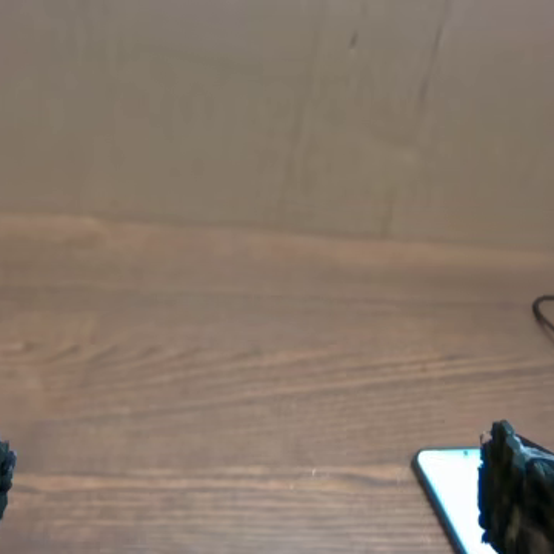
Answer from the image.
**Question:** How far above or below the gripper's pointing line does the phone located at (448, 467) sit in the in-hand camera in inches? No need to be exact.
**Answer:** 7 inches down

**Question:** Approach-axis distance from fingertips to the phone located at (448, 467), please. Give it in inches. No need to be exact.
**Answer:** About 7 inches

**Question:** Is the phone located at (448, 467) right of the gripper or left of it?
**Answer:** Right

